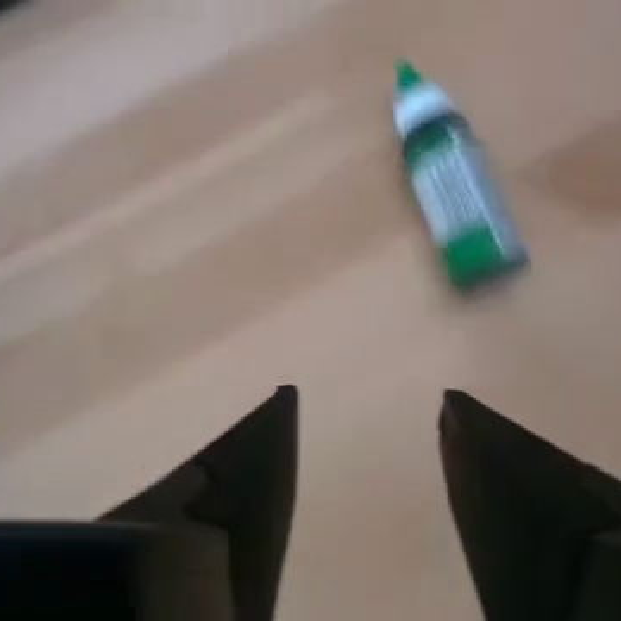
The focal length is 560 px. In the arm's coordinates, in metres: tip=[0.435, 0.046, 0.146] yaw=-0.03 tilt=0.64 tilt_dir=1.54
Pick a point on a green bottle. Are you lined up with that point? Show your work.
Green bottle: pixel (456, 180)
Going straight down, the gripper lands at: (338, 453)
Error right in the image ~ 0.055 m
Error up in the image ~ 0.123 m
Image right, in the arm's axes = (cos(yaw), sin(yaw)) = (cos(-0.03), sin(-0.03)) = (1.000, -0.030)
Image up, in the arm's axes = (-sin(yaw), cos(yaw)) = (0.030, 1.000)
Move = error right * image right + error up * image up = 0.055 * (1.000, -0.030) + 0.123 * (0.030, 1.000) = (0.059, 0.121) m
Goal = tip + move = (0.435, 0.046) + (0.059, 0.121) = (0.494, 0.167) m
Length of the move = sqrt(0.059**2 + 0.121**2) = 0.135 m
Lined up (within 0.02 m)? 0.135 >= 0.02, so no
